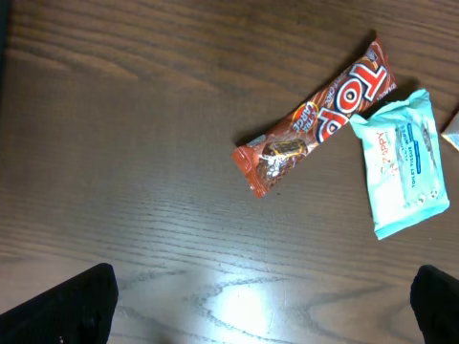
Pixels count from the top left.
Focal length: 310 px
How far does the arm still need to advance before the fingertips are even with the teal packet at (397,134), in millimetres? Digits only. 195
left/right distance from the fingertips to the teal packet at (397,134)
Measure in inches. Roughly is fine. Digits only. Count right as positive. +5
